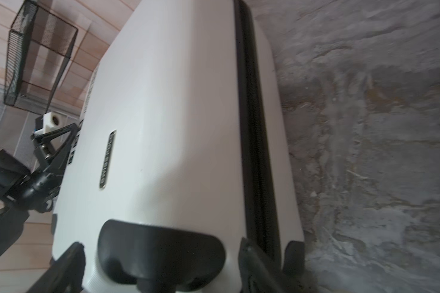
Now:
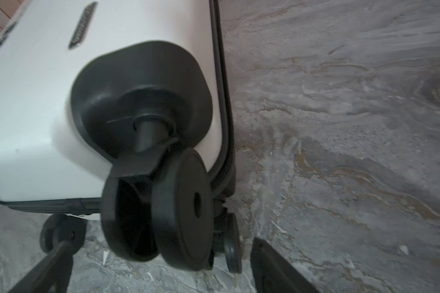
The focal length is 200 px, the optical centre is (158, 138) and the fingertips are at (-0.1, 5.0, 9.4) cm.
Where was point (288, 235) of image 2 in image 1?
[370, 180]
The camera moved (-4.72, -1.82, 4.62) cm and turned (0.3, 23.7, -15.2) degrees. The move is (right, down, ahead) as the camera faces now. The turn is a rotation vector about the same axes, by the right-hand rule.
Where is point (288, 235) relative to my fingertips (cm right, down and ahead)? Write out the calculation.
Same point in image 1: (370, 180)
Lens distortion: small
Corrected for the turn = (370, 180) rotated by (-0.3, -23.7, 15.2) degrees = (231, 202)
Disparity in x = 231 − 288 = -57 px
Pixels from centre = 231 − 158 = 73 px
Depth = (focal length × move right − pixels from centre × move ahead) ÷ disparity = (200 × (-4.72) − 73 × 4.62) ÷ (-57) = (-944 − 337.26) ÷ (-57) = -1281.26 ÷ (-57) = 22.5 cm
Right of the camera ≈ 14.7 cm
Down from the camera ≈ 10.3 cm
Offset = (right, down, depth) − fingertips = (14.7, 10.3, 22.5) − (-0.1, 5.0, 9.4) = (14.8, 5.3, 13.1) cm
Between the fingers? no
